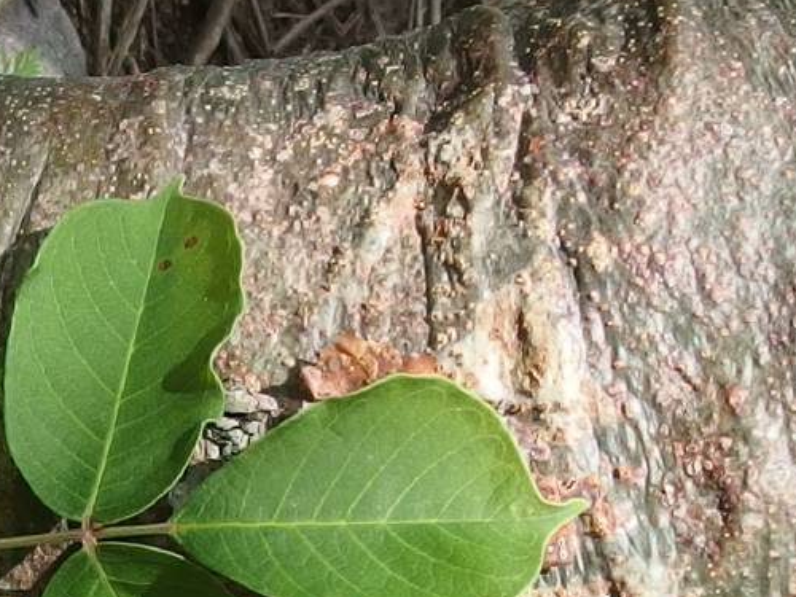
**Question:** Report the depth value at the green leaflet at (378, 510). Answer in a sentence.
**Answer:** The green leaflet at (378, 510) has a depth from the camera of 17.1 inches.

